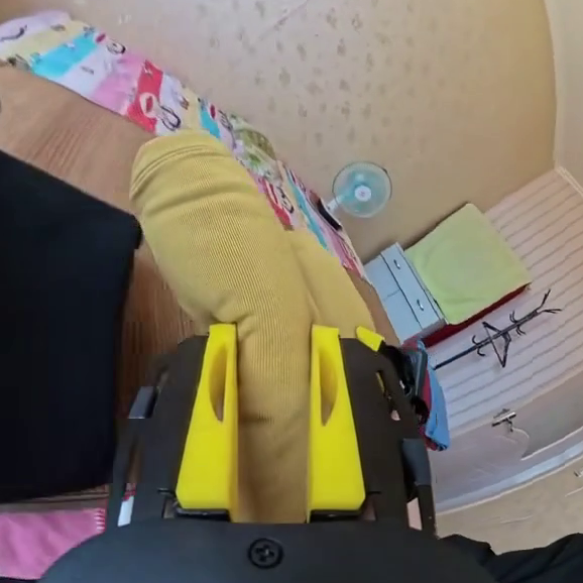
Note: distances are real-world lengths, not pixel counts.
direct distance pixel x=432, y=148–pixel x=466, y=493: 269 cm
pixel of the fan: x=361, y=189
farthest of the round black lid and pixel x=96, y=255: not visible
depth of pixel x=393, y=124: 154 cm
